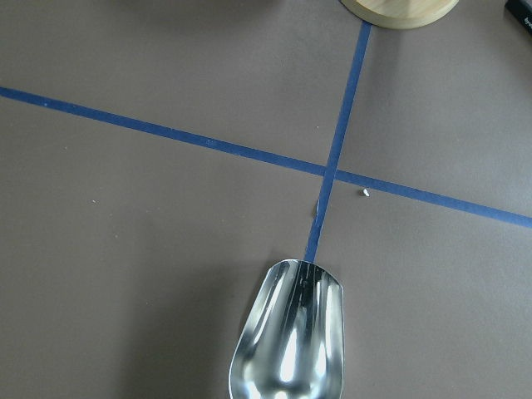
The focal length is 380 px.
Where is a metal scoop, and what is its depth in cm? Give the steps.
Position in the image: (288, 353)
Edges: (243, 329), (342, 329)
Apparent span = 342 − 243 = 99 px
True span ≈ 9.0 cm
Depth = focal length × true span ÷ apparent span = 380 × 9.0 ÷ 99 = 34.5 cm
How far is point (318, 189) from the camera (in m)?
0.375
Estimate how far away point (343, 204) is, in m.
0.375
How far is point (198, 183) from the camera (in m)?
0.374
